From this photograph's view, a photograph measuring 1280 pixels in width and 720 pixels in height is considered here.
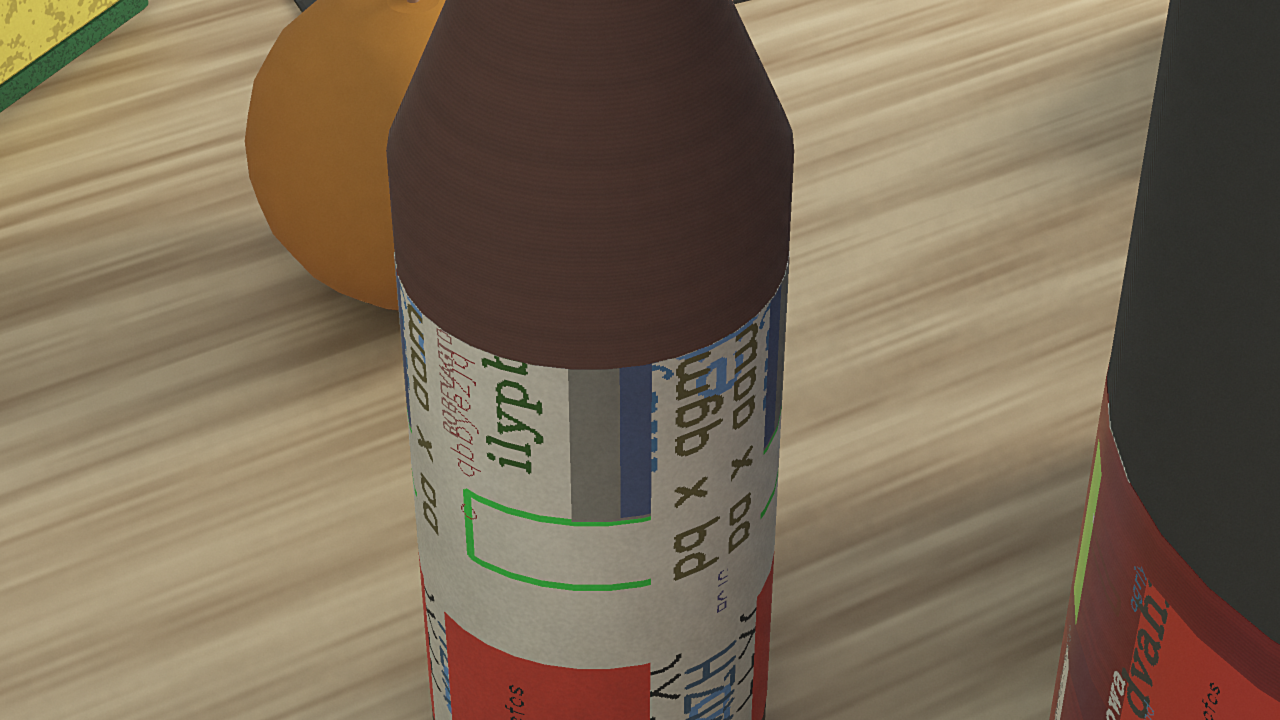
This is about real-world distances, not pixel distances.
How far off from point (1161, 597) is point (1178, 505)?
0.45 inches

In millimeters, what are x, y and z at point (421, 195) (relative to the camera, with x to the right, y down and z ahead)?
(-29, -22, 309)

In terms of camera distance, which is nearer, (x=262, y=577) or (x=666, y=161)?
(x=666, y=161)

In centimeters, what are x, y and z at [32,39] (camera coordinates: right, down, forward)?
(-14.3, -7.6, 55.2)

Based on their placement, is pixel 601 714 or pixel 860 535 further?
pixel 860 535

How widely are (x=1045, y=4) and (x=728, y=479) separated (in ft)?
0.953

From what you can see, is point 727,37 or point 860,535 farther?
point 860,535

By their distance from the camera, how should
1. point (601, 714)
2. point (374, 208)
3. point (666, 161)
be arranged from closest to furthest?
point (666, 161) → point (601, 714) → point (374, 208)

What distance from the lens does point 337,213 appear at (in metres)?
0.455

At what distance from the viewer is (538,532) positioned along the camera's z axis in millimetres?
332

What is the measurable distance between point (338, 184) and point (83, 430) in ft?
0.235

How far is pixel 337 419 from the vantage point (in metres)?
0.467

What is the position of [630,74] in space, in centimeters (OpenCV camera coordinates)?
(-0.1, -3.6, 29.5)

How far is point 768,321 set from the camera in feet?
1.068

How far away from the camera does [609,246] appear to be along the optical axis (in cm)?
30.0

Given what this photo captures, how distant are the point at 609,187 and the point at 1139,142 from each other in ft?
0.897

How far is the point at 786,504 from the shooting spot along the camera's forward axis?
0.447m

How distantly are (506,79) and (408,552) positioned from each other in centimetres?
16.0

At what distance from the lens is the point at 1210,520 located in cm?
20.9

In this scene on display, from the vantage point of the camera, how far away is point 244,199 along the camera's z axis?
1.721 ft

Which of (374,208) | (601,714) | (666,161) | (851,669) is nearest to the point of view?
(666,161)

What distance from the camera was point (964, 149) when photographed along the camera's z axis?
0.540 m
